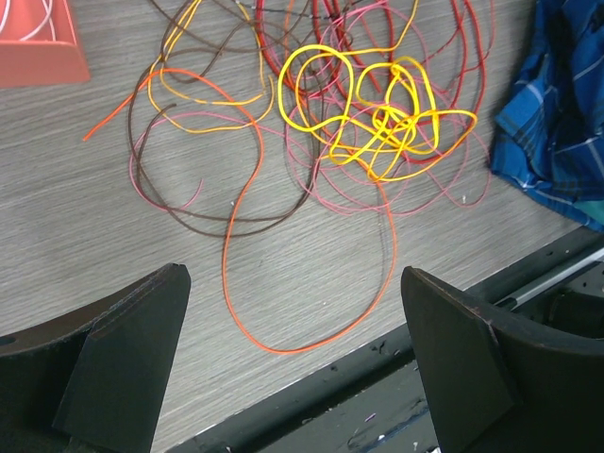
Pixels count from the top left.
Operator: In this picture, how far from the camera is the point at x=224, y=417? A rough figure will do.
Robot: 31 cm
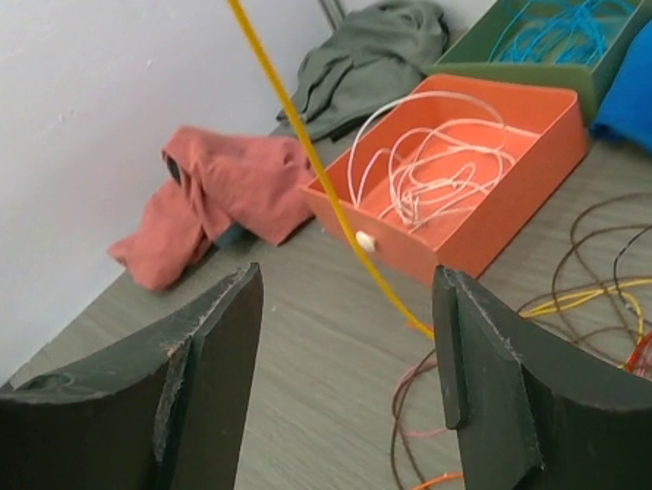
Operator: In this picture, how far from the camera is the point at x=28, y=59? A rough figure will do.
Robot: 67 cm
